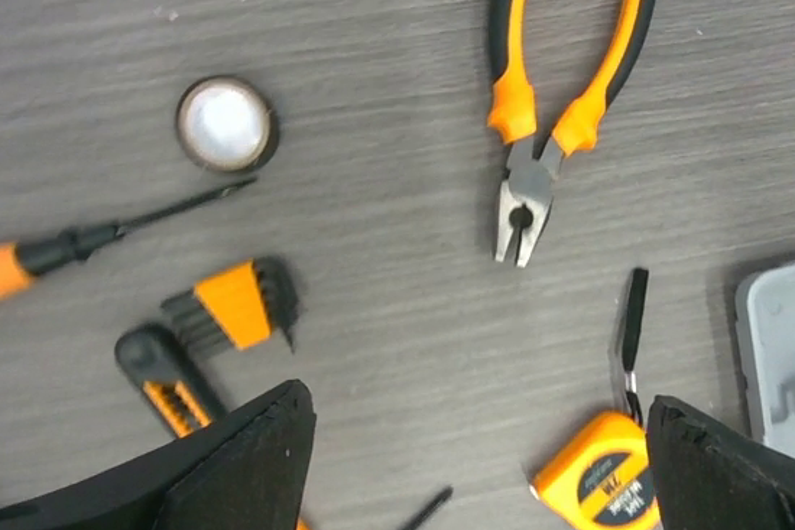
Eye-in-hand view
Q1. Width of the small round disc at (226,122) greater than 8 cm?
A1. no

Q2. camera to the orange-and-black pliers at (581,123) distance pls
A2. About 27.8 cm from the camera.

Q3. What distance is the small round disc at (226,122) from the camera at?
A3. Depth: 27.2 cm.

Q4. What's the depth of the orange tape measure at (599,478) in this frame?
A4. The depth is 30.6 cm.

